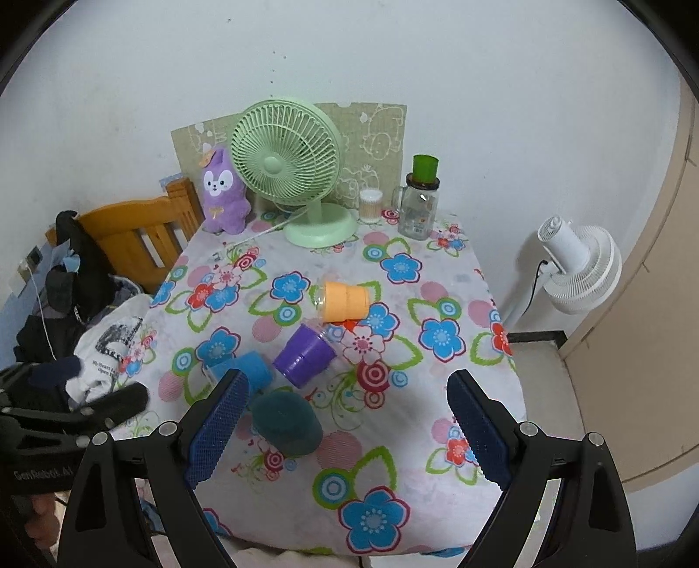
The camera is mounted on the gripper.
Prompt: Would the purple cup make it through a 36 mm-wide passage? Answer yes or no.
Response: No.

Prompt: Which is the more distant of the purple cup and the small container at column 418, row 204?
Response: small container

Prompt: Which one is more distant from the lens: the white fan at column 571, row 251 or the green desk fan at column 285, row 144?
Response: white fan

